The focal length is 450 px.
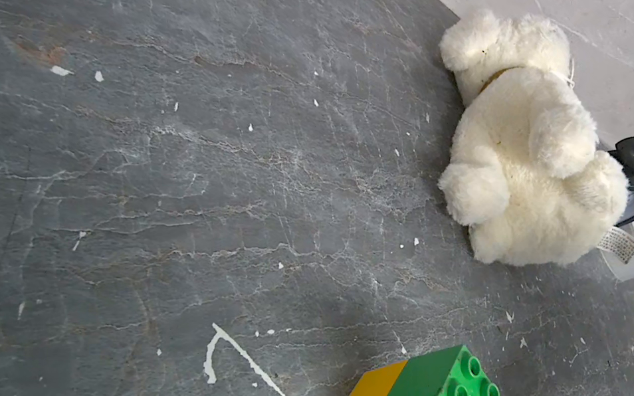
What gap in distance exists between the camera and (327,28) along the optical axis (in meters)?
0.363

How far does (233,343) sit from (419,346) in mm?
123

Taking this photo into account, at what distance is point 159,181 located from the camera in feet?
0.793

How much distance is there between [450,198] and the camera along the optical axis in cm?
31.9

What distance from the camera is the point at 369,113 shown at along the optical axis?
351 millimetres

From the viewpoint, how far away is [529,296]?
37.7 centimetres

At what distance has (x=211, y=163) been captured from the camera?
261 mm

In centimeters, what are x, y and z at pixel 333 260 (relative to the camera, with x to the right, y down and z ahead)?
(1.2, 3.6, 27.6)

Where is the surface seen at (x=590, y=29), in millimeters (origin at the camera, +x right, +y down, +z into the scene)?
(369, -216, 552)

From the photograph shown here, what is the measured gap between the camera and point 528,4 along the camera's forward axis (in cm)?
53.2

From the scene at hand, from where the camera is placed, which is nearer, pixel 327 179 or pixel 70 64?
pixel 70 64

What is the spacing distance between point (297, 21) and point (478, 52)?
0.530ft

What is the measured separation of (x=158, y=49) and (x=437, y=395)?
0.726ft

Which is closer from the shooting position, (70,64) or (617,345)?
(70,64)

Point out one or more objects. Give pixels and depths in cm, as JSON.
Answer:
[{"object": "printed tag", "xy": [620, 244], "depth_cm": 32.1}]

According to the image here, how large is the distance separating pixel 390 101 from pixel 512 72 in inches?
4.20

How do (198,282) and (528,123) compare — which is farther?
(528,123)

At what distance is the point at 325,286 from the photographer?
266mm
